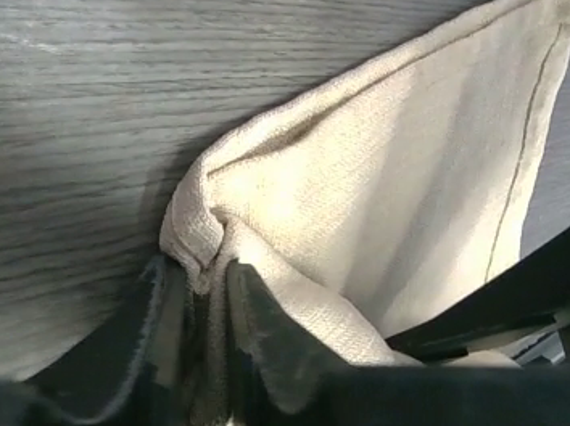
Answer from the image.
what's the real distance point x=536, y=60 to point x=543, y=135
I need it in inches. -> 1.6 in
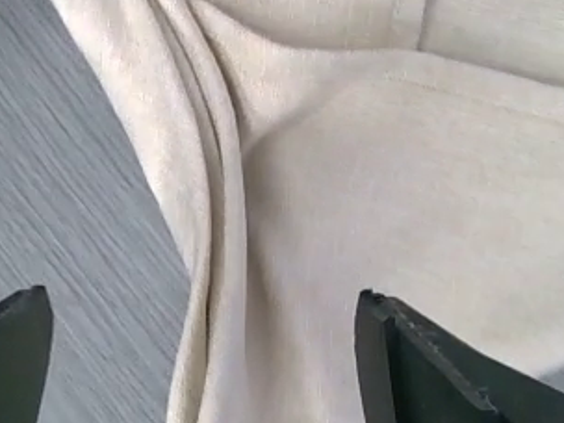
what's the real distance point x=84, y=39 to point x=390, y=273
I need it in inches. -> 5.1 in
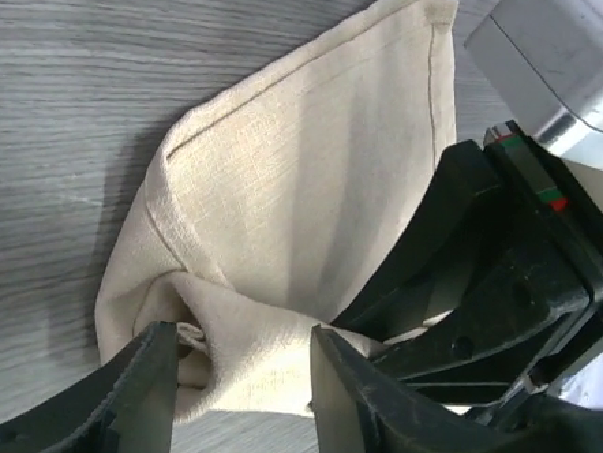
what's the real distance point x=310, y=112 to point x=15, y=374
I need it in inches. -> 5.6 in
